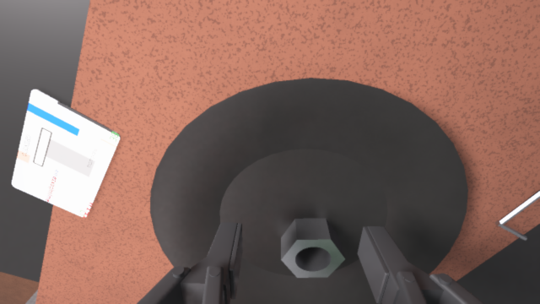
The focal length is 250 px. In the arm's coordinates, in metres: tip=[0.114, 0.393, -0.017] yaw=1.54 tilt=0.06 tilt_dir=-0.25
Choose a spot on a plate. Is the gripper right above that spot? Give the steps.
Plate: at (309, 174)
Spot straight below the gripper: (296, 194)
Offset right in the image ≈ 0.008 m
Offset up in the image ≈ 0.016 m
Image right, in the arm's axes = (cos(yaw), sin(yaw)) = (cos(1.54), sin(1.54)) = (0.031, 1.000)
Image up, in the arm's axes = (-sin(yaw), cos(yaw)) = (-1.000, 0.031)
Move = offset right · image right + offset up · image up = 0.008 · (0.031, 1.000) + 0.016 · (-1.000, 0.031) = (-0.016, 0.008) m
Target = tip + move = (0.114, 0.393) + (-0.016, 0.008) = (0.098, 0.401) m
Length of the move = √((-0.016)² + 0.008²) = 0.018 m
Lined up (within 0.02 m)? 0.018 < 0.02, so yes
